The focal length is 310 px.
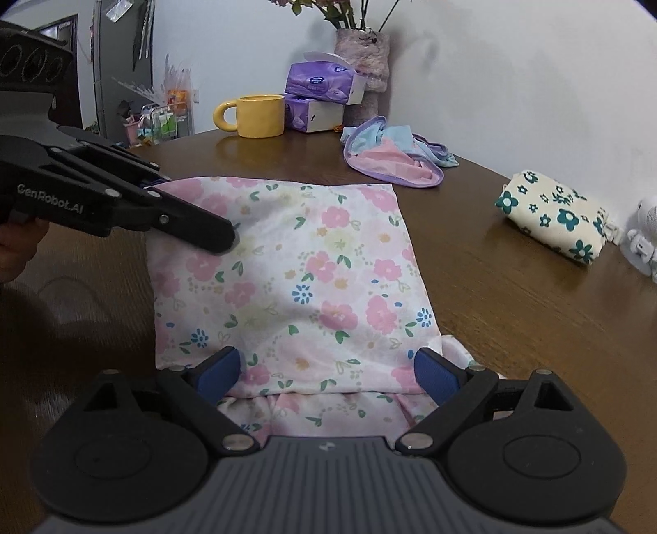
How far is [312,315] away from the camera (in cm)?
14.0

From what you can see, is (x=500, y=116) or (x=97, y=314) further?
(x=500, y=116)

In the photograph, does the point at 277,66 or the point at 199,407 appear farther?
the point at 277,66

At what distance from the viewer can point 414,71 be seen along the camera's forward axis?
0.561m

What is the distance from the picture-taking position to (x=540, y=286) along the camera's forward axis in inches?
9.54

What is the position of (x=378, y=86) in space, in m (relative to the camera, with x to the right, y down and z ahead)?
(0.110, -0.424, 0.575)

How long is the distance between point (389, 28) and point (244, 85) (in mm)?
734

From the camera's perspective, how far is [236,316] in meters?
0.144

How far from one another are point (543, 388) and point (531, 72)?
604 mm

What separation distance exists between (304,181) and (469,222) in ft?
0.673

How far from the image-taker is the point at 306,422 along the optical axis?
11.3cm

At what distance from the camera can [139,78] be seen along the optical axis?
1.842m

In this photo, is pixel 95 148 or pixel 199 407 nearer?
pixel 199 407

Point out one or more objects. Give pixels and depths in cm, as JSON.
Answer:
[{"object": "yellow mug", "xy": [259, 115], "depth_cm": 49.8}, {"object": "garment", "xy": [312, 267], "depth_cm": 14.9}]

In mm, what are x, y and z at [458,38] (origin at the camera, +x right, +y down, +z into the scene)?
(268, -496, 447)

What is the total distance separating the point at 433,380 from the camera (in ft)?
0.354

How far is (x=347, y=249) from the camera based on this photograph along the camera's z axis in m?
0.146

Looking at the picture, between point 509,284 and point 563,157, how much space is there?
15.60 inches
